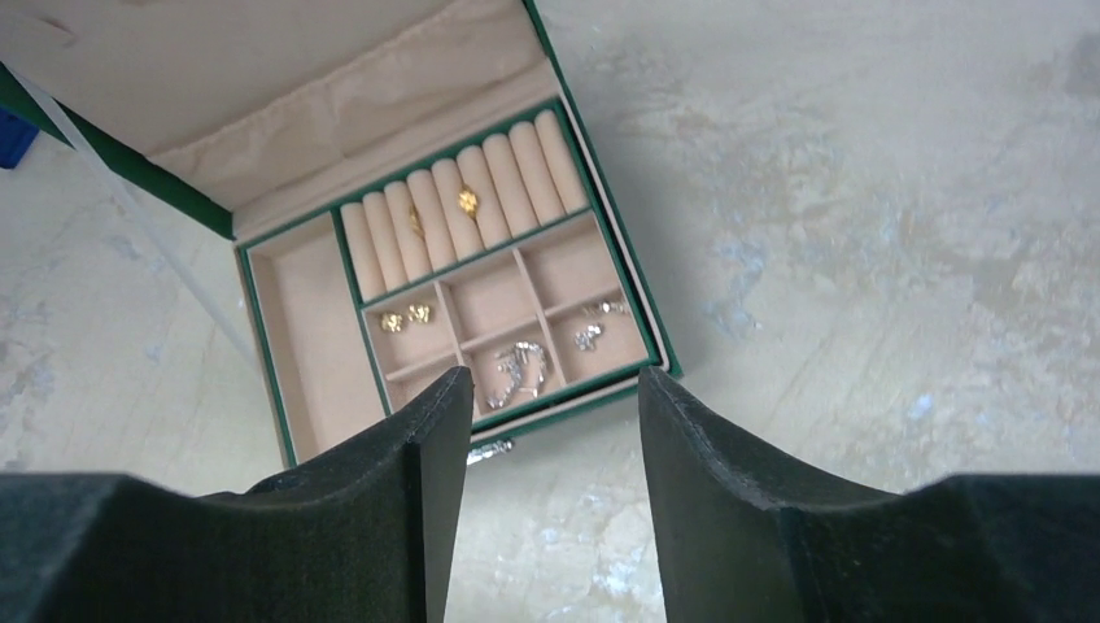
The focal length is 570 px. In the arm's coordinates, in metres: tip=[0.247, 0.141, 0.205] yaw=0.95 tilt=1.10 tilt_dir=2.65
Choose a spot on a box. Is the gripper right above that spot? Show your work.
Box: at (357, 130)
Going straight down, the gripper lands at: (636, 404)
Error right in the picture ≈ -0.144 m
Error up in the picture ≈ 0.152 m
Picture right, in the arm's axes = (cos(yaw), sin(yaw)) = (cos(0.95), sin(0.95)) = (0.582, 0.813)
Picture up, in the arm's axes = (-sin(yaw), cos(yaw)) = (-0.813, 0.582)
Move = error right × picture right + error up × picture up = -0.144 × (0.582, 0.813) + 0.152 × (-0.813, 0.582) = (-0.207, -0.029) m
Goal = tip + move = (0.247, 0.141) + (-0.207, -0.029) = (0.040, 0.112) m
Distance to move = √((-0.207)² + (-0.029)²) = 0.209 m
Lined up (within 0.02 m)? 0.209 ≥ 0.02, so no
